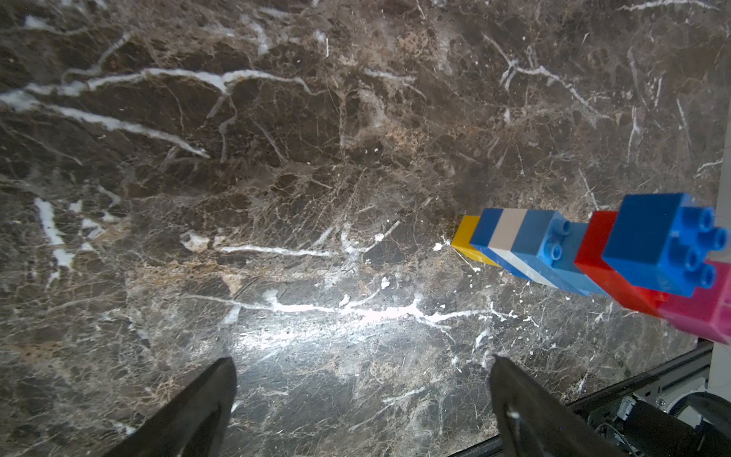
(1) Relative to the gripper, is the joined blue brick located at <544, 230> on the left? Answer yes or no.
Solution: No
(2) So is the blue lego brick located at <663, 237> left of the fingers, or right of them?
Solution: Right
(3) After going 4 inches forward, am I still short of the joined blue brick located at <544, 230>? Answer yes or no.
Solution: No
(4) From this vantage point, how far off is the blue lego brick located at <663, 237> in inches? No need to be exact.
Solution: Approximately 4 inches
